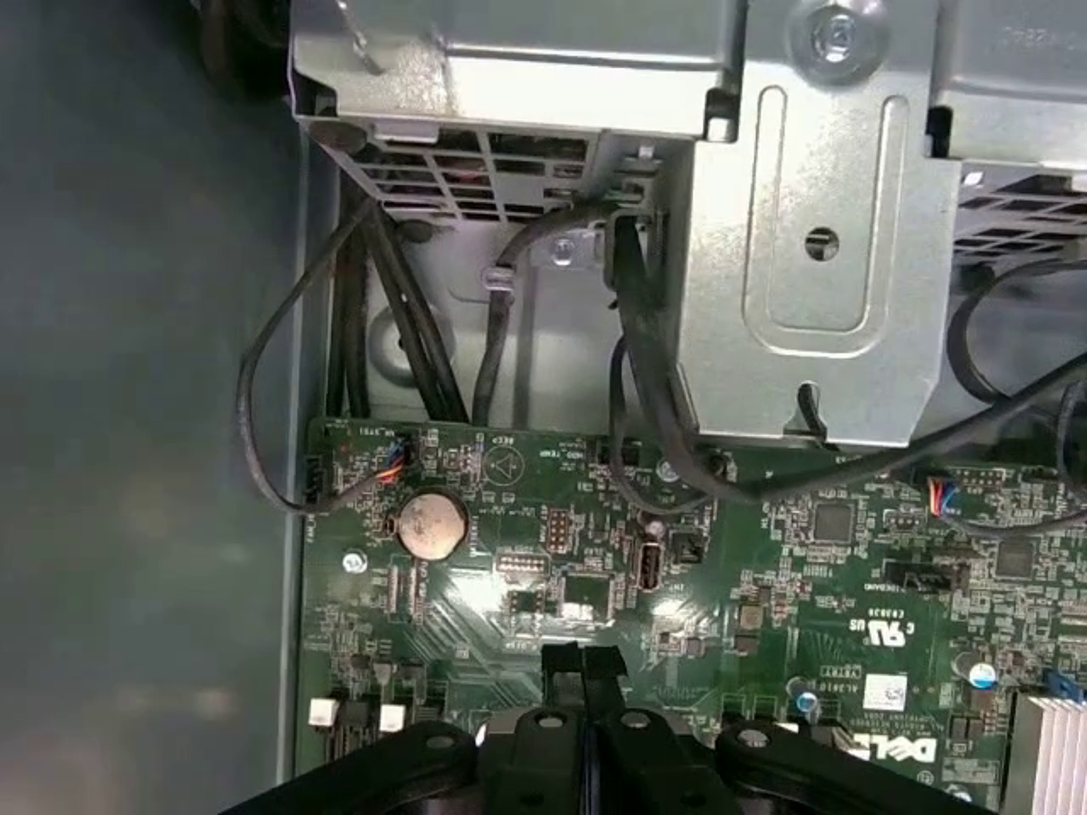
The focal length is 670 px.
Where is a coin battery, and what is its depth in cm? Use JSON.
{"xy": [430, 522], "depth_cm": 20.4}
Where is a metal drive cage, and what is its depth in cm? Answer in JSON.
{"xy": [816, 221], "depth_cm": 12.1}
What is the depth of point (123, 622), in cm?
12.4
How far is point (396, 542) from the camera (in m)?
0.211
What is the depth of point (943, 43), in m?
0.120
